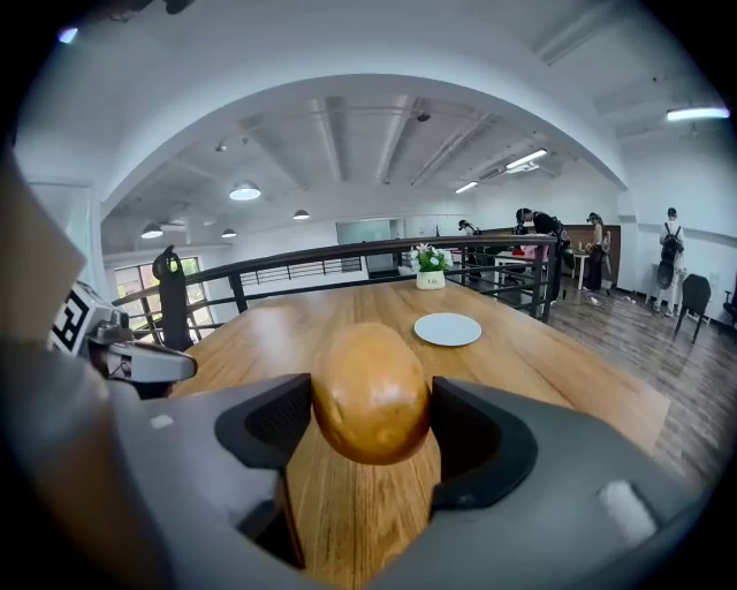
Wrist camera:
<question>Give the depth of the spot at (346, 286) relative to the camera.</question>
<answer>98.1 cm</answer>
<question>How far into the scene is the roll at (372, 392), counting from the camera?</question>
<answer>6.8 cm</answer>
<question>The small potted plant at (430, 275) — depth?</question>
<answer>70.5 cm</answer>
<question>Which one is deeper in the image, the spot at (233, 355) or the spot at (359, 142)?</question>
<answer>the spot at (359, 142)</answer>
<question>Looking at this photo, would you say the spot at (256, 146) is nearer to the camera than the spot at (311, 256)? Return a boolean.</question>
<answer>false</answer>
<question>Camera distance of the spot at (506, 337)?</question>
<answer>31.7 cm</answer>
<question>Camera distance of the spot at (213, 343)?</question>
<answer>40.5 cm</answer>
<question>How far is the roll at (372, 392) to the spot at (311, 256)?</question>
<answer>99.7 cm</answer>
